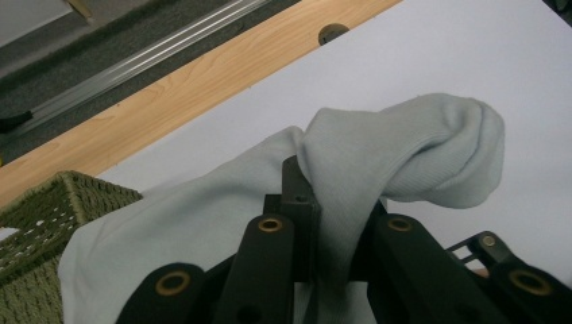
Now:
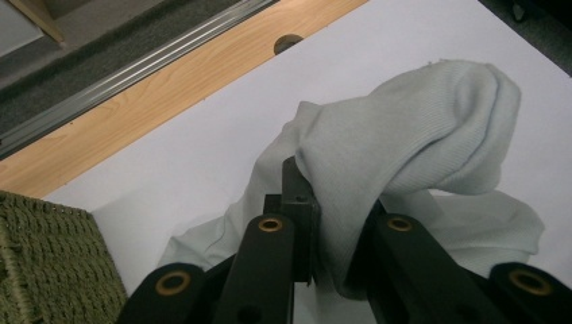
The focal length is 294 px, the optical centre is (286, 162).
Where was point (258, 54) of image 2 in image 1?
[302, 43]
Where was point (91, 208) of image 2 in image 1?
[141, 189]
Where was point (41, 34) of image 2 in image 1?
[69, 9]
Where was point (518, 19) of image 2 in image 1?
[560, 9]
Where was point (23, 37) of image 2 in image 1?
[53, 12]
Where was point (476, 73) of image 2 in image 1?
moved
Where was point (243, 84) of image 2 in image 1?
[289, 73]
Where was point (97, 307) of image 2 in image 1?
hidden
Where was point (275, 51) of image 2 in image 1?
[320, 41]
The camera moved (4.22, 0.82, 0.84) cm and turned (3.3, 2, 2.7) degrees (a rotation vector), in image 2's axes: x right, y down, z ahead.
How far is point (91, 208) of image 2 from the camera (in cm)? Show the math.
Match in image 1: (141, 189)
Lens distortion: small
With the camera's turn undone = (141, 189) rotated by (-3.3, -2, -2.7) degrees = (129, 214)
Disparity in x = 129 - 91 = 38 px
Pixels from centre = 129 - 286 = -157 px
Depth = (focal length * move right - pixels from centre * move ahead) / disparity = (294 * 4.22 - (-157) * 0.84) / 38 = (1240.68 - (-131.88)) / 38 = 1372.56 / 38 = 36.1 cm
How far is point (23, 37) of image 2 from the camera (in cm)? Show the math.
Match in image 1: (53, 12)
Lens distortion: small
With the camera's turn undone = (53, 12) rotated by (-3.3, -2, -2.7) degrees = (36, 40)
Disparity in x = 36 - 23 = 13 px
Pixels from centre = 36 - 286 = -250 px
Depth = (focal length * move right - pixels from centre * move ahead) / disparity = (294 * 4.22 - (-250) * 0.84) / 13 = (1240.68 - (-210)) / 13 = 1450.68 / 13 = 111.6 cm
